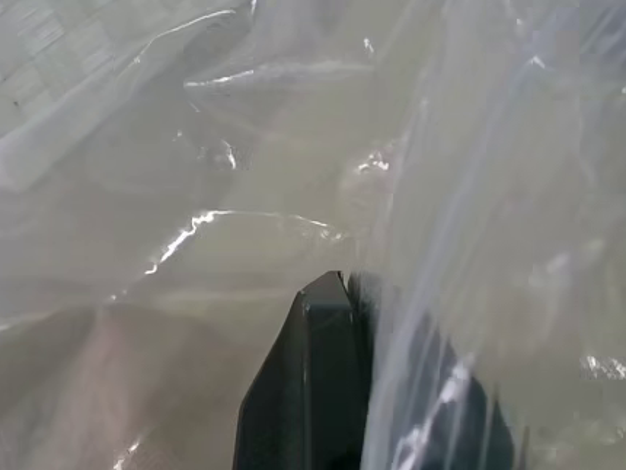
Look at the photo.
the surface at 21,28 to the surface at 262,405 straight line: 246 mm
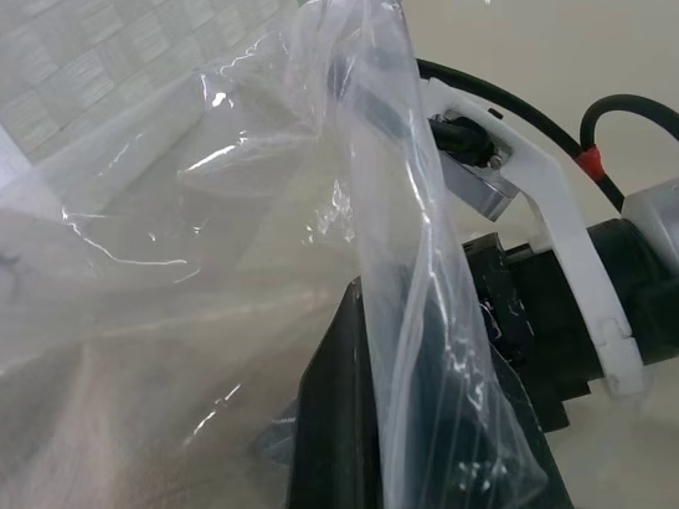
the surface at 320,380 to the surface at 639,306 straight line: 87 mm
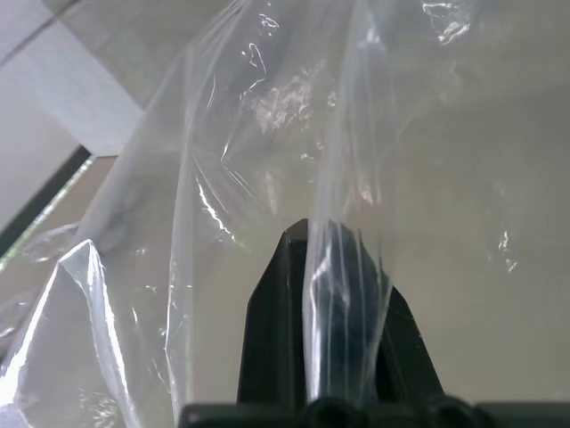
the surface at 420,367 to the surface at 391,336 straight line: 7 mm
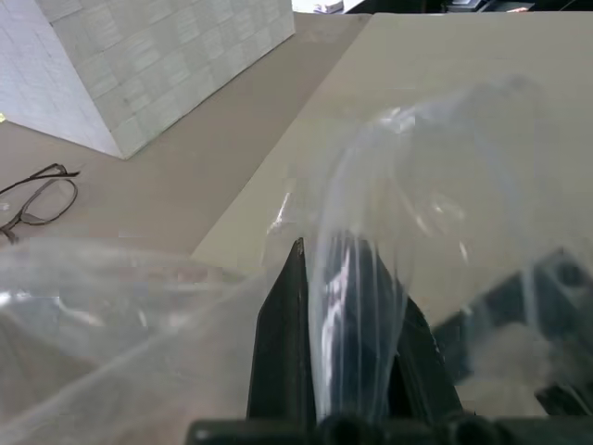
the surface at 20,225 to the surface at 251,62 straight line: 242 mm
